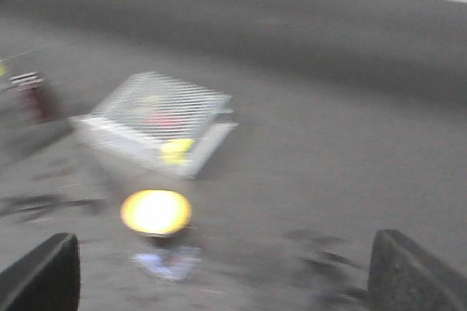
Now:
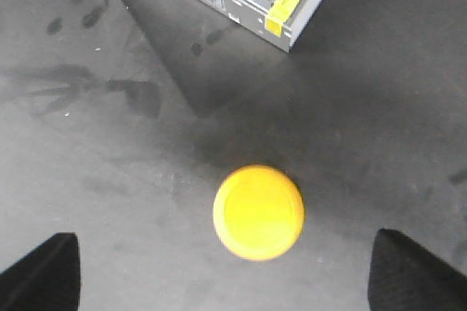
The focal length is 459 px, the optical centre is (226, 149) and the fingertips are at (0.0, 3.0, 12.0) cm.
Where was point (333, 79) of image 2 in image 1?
[219, 191]
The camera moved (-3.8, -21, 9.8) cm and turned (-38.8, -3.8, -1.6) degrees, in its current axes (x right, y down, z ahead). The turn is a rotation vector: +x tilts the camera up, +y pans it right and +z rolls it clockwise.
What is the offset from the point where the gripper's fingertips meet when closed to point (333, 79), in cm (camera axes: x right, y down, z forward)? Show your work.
Same point in image 1: (219, 191)
Lens distortion: small
Corrected for the turn = (219, 191) rotated by (38.8, 3.8, 1.6) degrees = (256, -156)
Shift in y = -156 - 79 = -235 px
Pixels from centre = -156 - 149 = -305 px
Depth = (focal length * move down - pixels from centre * move ahead) / shift = (459 * (-21) - (-305) * 9.8) / (-235) = (-9639 - (-2989)) / (-235) = -6650 / (-235) = 28.3 cm
Right of the camera = (x - centre x) * depth / focal length = (333 - 226) * 28.3 / 459 = 6.6 cm
Down from the camera = (y - centre y) * depth / focal length = (79 - 149) * 28.3 / 459 = -4.3 cm
From the fingertips = (right, down, depth) - fingertips = (6.6, -4.3, 28.3) - (0.0, 3.0, 12.0) = (6.6, -7.3, 16.3) cm
Between the fingers? no
